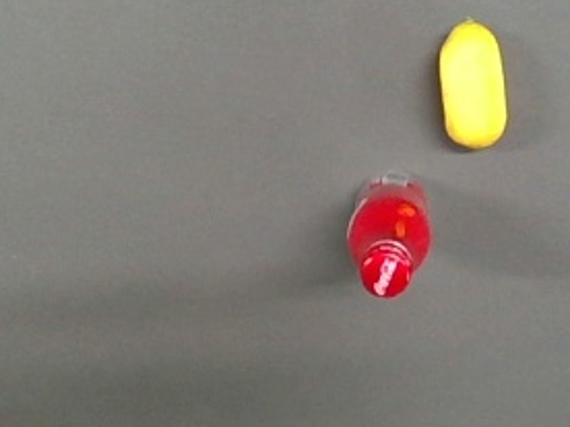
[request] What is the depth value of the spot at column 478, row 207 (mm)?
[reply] 593 millimetres.
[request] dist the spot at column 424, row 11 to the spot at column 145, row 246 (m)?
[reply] 0.278 metres.
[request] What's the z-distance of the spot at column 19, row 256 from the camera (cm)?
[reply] 64.4 centimetres.
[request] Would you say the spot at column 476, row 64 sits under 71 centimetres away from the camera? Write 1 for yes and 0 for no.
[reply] 1
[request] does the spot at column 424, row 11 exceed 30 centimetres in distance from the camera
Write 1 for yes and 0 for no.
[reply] 1
